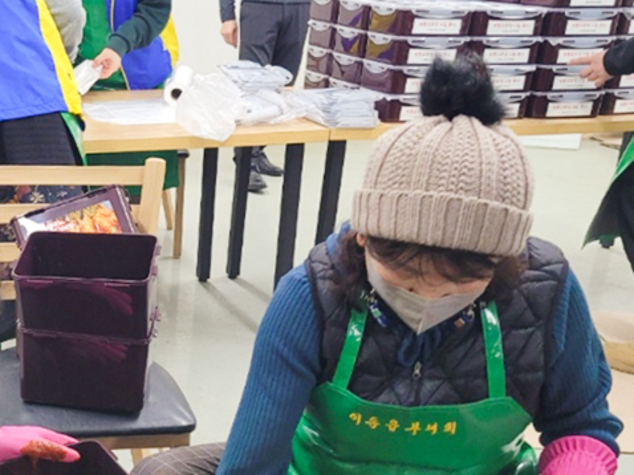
Estimate how far from the lens the dark gray trousers at x=273, y=33 is. I need it in metres. Reply in plain English. The depth is 4.71 meters.
Say the depth of the white face mask at x=419, y=304. I need it in metres. Reply in plain English. It's about 1.47 meters away.
Quick check: how far is the white face mask at x=419, y=304 from the dark gray trousers at x=273, y=33 (metres)? Reply in plain English. Looks like 3.37 meters.
